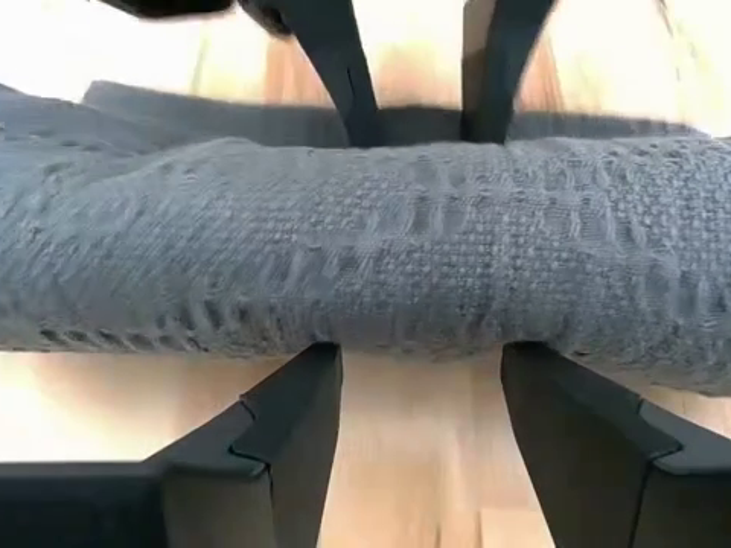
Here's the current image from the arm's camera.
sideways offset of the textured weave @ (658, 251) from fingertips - Right 0.041 m.
